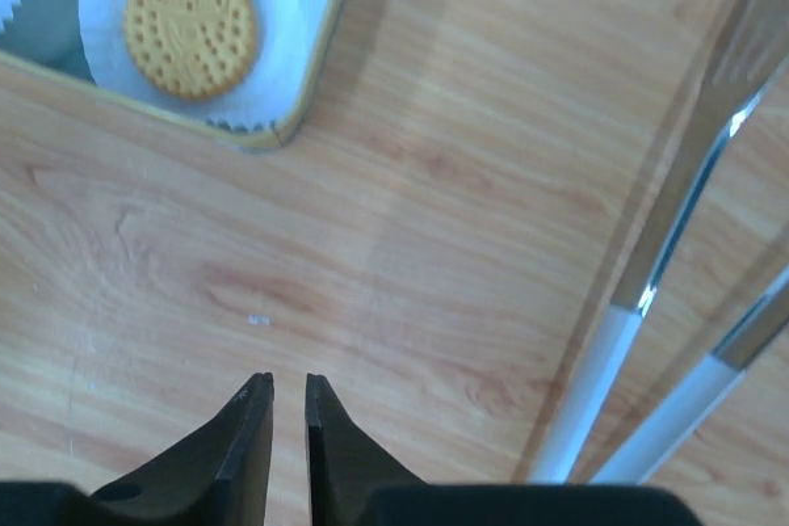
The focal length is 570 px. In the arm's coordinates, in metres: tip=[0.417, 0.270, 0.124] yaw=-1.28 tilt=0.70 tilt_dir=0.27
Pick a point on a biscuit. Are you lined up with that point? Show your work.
Biscuit: at (191, 47)
Where the gripper would land if lowered straight down: (293, 318)
Error right in the image ≈ -0.037 m
Error up in the image ≈ 0.104 m
Image right, in the arm's axes = (cos(yaw), sin(yaw)) = (cos(-1.28), sin(-1.28)) = (0.287, -0.958)
Image up, in the arm's axes = (-sin(yaw), cos(yaw)) = (0.958, 0.287)
Move = error right * image right + error up * image up = -0.037 * (0.287, -0.958) + 0.104 * (0.958, 0.287) = (0.089, 0.065) m
Goal = tip + move = (0.417, 0.270) + (0.089, 0.065) = (0.506, 0.335) m
Distance to move = sqrt(0.089^2 + 0.065^2) = 0.110 m
Lined up (within 0.02 m)? 0.110 >= 0.02, so no
